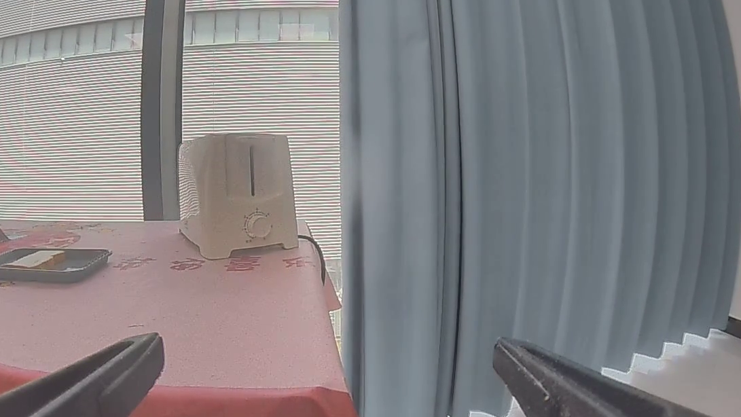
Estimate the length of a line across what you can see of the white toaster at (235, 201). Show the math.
Real span: about 15.1 cm
Edge pixels: (230, 133), (240, 248)
Span in the image = sqrt((240 - 230)^2 + (248 - 133)^2) = 115 px
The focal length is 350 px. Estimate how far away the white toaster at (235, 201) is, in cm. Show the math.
Depth = focal length * real span / span in the image = 350 * 15.1 / 115 = 46.0 cm
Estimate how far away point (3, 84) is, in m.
1.04
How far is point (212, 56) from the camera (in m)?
1.06
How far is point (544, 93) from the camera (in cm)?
94.8
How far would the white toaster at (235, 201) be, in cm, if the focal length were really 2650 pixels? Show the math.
Depth = focal length * real span / span in the image = 2650 * 15.1 / 115 = 348.0 cm
